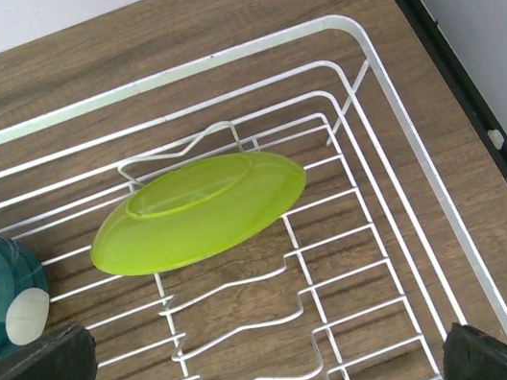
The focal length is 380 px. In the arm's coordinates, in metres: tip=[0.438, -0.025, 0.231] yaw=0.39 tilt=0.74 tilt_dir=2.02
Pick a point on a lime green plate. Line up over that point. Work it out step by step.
Lime green plate: at (198, 213)
Spot straight below the gripper: (281, 334)
Gap right in the image ≈ -0.043 m
Gap up in the image ≈ 0.065 m
Image right, in the arm's axes = (cos(yaw), sin(yaw)) = (cos(0.39), sin(0.39)) = (0.925, 0.380)
Image up, in the arm's axes = (-sin(yaw), cos(yaw)) = (-0.380, 0.925)
Move = gap right × image right + gap up × image up = -0.043 × (0.925, 0.380) + 0.065 × (-0.380, 0.925) = (-0.064, 0.044) m
New position = tip + move = (0.438, -0.025) + (-0.064, 0.044) = (0.374, 0.019) m
Length of the move = √((-0.064)² + 0.044²) = 0.078 m
Lined up before the move (within 0.02 m)? 0.078 ≥ 0.02, so no
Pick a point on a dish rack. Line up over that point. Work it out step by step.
Dish rack: at (246, 52)
Spot straight below the gripper: (281, 334)
Gap right in the image ≈ -0.019 m
Gap up in the image ≈ 0.169 m
Image right, in the arm's axes = (cos(yaw), sin(yaw)) = (cos(0.39), sin(0.39)) = (0.925, 0.380)
Image up, in the arm's axes = (-sin(yaw), cos(yaw)) = (-0.380, 0.925)
Move = gap right × image right + gap up × image up = -0.019 × (0.925, 0.380) + 0.169 × (-0.380, 0.925) = (-0.082, 0.149) m
New position = tip + move = (0.438, -0.025) + (-0.082, 0.149) = (0.356, 0.124) m
Length of the move = √((-0.082)² + 0.149²) = 0.170 m
Lined up before the move (within 0.02 m)? 0.170 ≥ 0.02, so no
